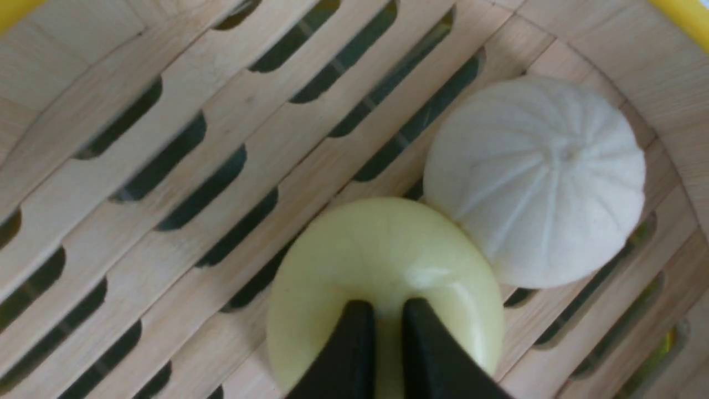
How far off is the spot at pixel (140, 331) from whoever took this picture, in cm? Roughly 13.3 cm
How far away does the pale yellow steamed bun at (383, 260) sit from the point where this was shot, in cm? Roughly 10.8 cm
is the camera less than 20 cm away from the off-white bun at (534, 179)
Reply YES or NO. YES
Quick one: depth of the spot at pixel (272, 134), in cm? Roughly 13.9 cm
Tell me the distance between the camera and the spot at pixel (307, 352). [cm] Roughly 10.9 cm
